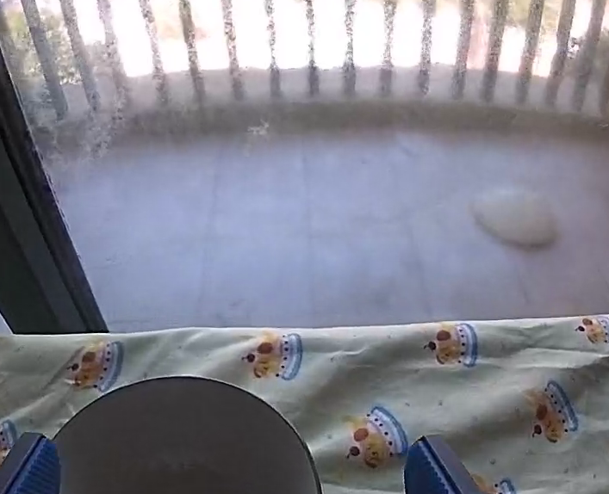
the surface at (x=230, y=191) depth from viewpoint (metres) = 0.53
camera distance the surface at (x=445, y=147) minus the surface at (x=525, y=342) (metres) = 0.17
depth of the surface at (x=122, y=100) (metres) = 0.45
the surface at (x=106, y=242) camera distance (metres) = 0.56
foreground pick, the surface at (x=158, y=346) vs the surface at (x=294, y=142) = surface at (x=158, y=346)
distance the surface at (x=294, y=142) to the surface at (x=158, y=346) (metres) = 0.25
